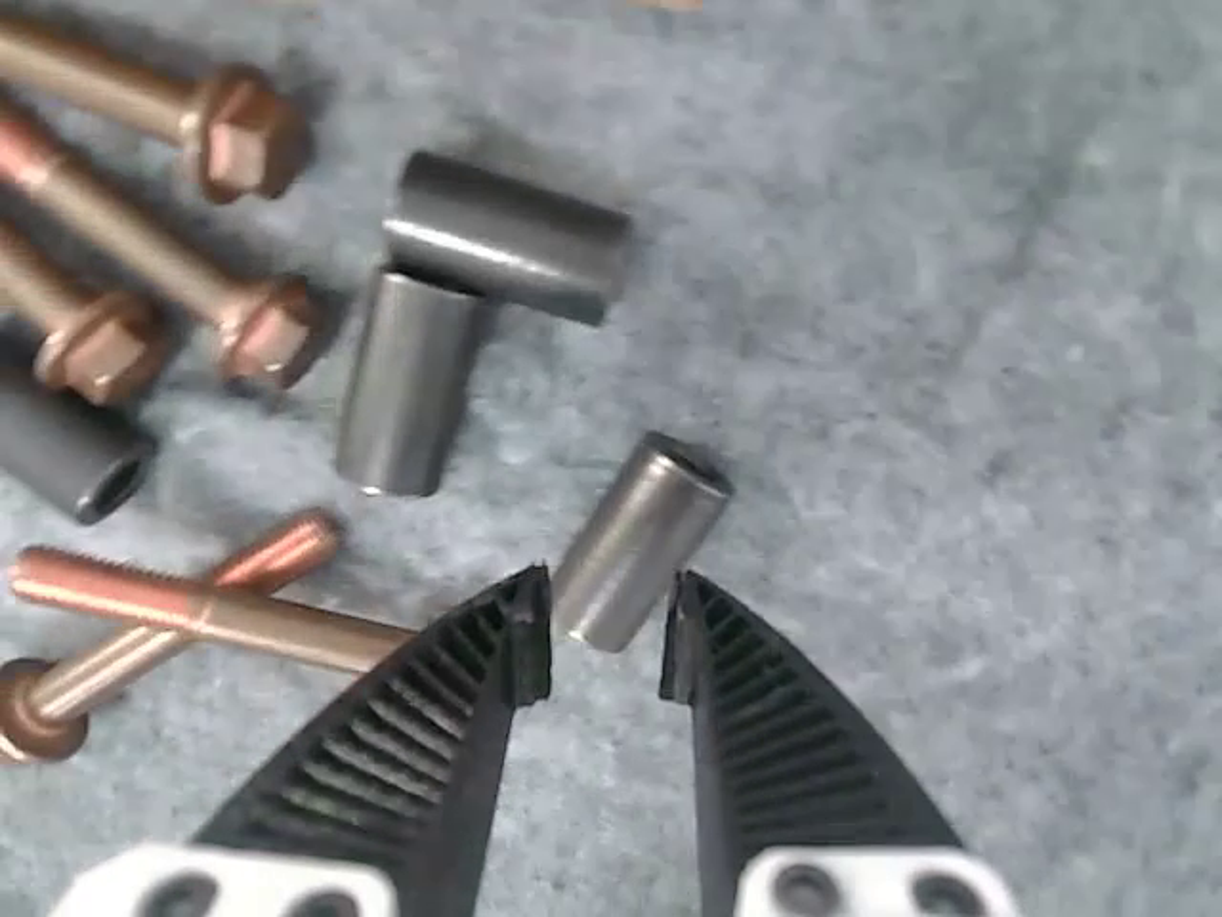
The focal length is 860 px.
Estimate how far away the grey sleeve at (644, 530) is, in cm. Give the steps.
Real span ~ 3.9 cm
Endpoints: (573, 636), (698, 451)
Apparent span = sqrt((698 - 573)**2 + (636 - 451)**2) = 223 px
Depth = focal length * real span / apparent span = 860 * 3.9 / 223 = 15.0 cm
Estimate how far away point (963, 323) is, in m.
0.140
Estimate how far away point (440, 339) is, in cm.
13.4
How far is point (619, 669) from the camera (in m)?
0.164
